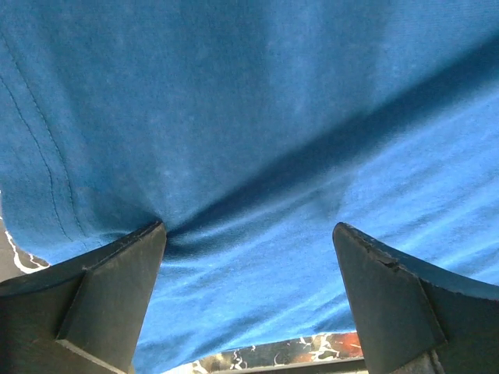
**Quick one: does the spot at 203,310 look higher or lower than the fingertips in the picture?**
lower

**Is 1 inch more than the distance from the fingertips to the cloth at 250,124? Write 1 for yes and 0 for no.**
0

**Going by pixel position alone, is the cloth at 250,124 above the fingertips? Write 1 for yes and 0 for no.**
1

